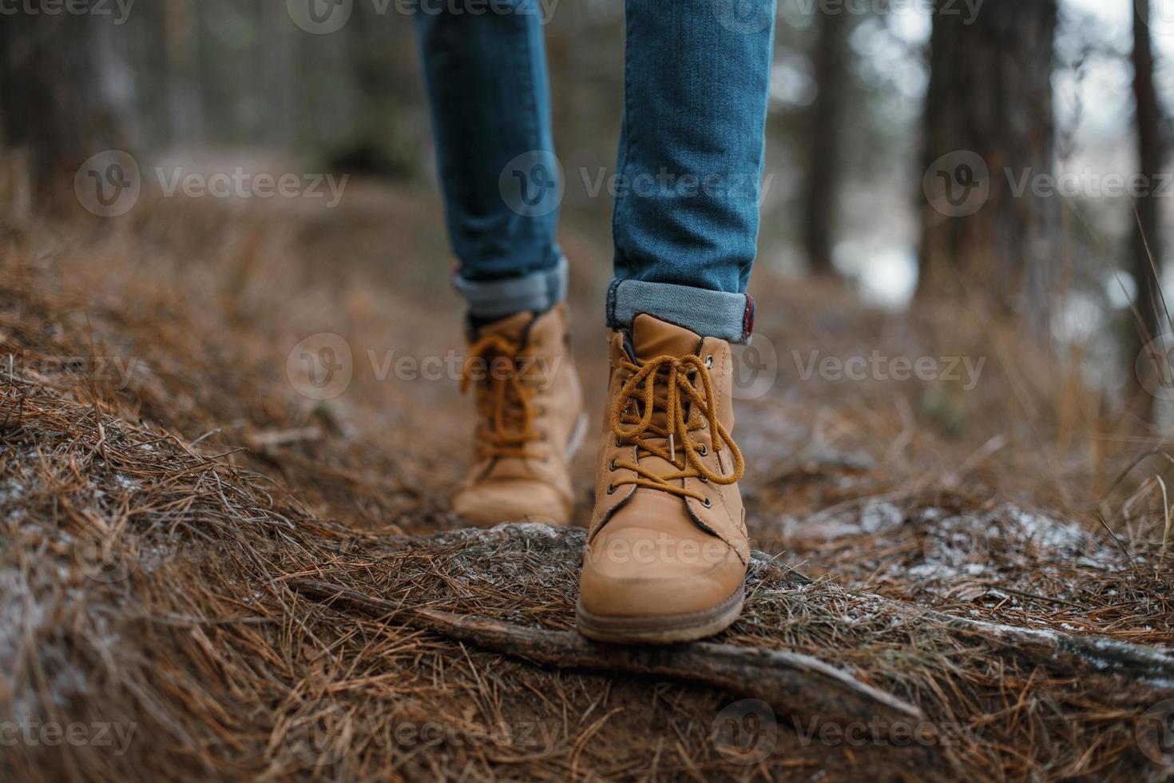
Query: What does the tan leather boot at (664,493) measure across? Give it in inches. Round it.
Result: Somewhere near 4 inches.
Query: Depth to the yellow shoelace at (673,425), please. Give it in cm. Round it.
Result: I'd say 57 centimetres.
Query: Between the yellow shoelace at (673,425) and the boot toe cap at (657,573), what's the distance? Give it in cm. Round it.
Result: Roughly 12 centimetres.
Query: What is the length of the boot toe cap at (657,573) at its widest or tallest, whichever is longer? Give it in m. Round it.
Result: My estimate is 0.10 metres.
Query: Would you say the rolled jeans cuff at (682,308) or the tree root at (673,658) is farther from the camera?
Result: I think the rolled jeans cuff.
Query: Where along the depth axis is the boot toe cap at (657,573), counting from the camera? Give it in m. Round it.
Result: Estimated at 0.49 metres.
